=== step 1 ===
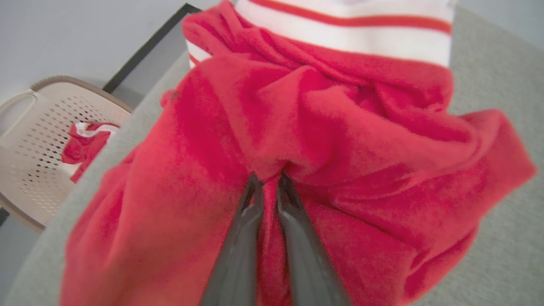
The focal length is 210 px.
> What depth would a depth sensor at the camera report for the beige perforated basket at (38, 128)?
38.4 cm
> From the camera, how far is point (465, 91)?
16.5 cm
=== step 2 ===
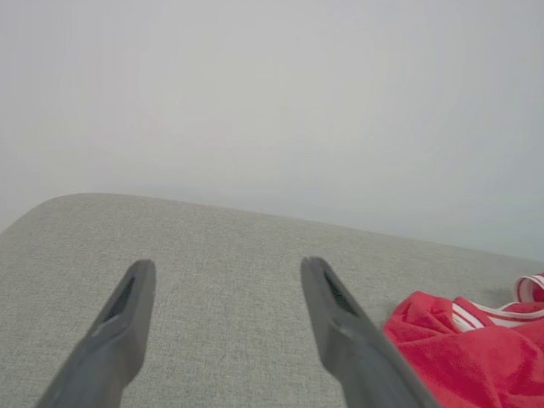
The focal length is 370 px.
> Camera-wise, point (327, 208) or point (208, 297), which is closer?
point (208, 297)
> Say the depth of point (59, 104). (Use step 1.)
39.6 cm
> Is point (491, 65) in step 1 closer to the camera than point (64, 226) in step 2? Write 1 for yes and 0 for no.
1
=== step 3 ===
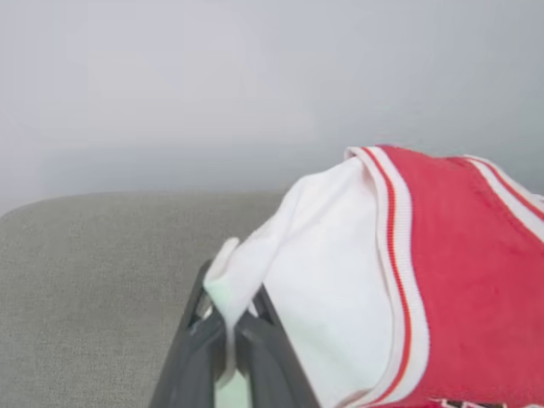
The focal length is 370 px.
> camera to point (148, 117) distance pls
45.7 cm
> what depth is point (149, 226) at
37.5 cm
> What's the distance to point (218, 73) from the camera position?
41.4 cm
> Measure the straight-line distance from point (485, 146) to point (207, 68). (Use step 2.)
46.2 cm
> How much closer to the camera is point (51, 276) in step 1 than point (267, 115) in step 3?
35.9 cm
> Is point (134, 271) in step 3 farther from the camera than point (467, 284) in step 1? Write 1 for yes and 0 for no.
1
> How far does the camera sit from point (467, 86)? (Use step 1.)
16.7 cm
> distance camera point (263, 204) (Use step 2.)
64.5 cm
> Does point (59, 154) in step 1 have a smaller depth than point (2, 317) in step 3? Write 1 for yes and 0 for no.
0
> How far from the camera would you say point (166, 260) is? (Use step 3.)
35.6 cm
